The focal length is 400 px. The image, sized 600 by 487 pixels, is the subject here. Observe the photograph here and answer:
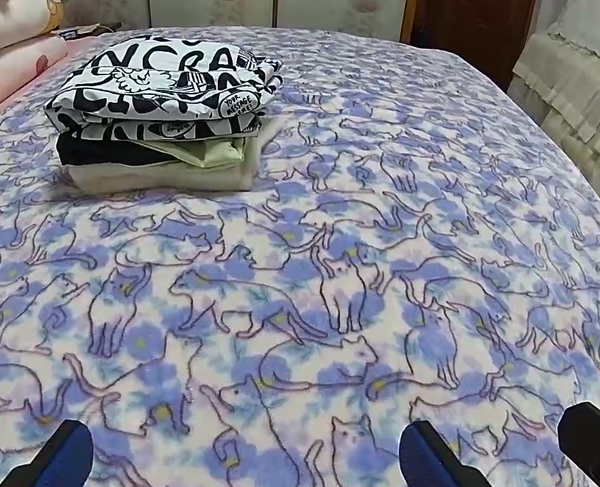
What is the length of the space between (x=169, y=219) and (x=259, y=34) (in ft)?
3.66

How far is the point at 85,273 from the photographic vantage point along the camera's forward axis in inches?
15.75

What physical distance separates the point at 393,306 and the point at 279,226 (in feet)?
0.55

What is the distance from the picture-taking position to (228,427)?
0.967 ft

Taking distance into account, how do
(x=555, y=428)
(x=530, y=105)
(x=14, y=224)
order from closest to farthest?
1. (x=555, y=428)
2. (x=14, y=224)
3. (x=530, y=105)

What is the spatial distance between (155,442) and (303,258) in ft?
0.83

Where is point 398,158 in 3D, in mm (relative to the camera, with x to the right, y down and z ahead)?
(166, -146, 643)

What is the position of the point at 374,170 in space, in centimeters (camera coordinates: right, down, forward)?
(11.5, -11.4, 60.2)

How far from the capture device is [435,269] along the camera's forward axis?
18.55 inches

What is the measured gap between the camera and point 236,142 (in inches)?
20.46

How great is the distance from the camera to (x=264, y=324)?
0.38 meters

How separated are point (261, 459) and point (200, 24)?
2.22m

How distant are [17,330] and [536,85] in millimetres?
2038

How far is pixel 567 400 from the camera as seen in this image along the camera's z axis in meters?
0.35

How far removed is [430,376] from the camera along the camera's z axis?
35.3 centimetres

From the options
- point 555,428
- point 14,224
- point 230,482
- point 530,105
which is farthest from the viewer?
point 530,105

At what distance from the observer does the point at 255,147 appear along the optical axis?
23.20 inches

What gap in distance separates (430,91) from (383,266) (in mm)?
732

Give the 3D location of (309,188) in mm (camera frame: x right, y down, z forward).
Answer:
(15, -78, 557)

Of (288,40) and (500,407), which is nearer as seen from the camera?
(500,407)

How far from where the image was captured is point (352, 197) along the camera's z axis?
550 millimetres

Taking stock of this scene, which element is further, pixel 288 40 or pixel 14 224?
pixel 288 40

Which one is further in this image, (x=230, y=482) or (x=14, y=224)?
(x=14, y=224)
